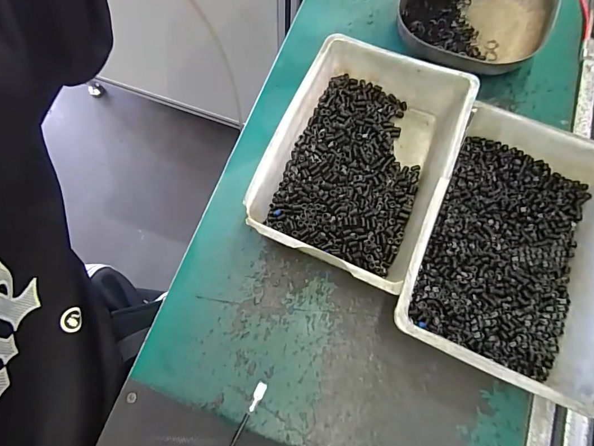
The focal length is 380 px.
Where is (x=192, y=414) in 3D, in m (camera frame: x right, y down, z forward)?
(-0.082, 0.149, 0.292)

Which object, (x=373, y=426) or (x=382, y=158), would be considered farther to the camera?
(x=382, y=158)

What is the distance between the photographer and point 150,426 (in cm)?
28.5

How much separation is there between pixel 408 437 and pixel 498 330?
10.6cm

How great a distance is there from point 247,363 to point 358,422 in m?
0.096

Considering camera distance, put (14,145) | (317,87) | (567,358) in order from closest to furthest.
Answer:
(14,145)
(567,358)
(317,87)

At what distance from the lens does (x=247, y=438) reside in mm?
289

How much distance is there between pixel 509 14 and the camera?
1.376 ft

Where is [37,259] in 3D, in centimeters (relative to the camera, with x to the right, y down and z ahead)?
(-19.3, 2.7, 27.2)

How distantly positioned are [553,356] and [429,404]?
0.098 m

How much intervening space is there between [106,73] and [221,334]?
1030mm

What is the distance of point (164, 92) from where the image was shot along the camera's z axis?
1.054 meters

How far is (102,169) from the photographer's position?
1.117 meters

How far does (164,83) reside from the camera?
102.7cm

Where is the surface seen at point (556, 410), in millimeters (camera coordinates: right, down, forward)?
(195, 141, 298)

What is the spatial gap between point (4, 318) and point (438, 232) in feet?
1.050

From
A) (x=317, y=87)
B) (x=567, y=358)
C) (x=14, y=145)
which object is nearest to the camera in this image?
(x=14, y=145)

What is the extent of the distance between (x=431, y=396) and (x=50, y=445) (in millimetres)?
296

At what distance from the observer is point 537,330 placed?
0.300 m

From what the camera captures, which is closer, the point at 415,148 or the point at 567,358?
the point at 567,358

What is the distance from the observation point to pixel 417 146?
0.369 meters

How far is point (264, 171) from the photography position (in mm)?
307

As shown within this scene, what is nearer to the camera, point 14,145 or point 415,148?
point 14,145
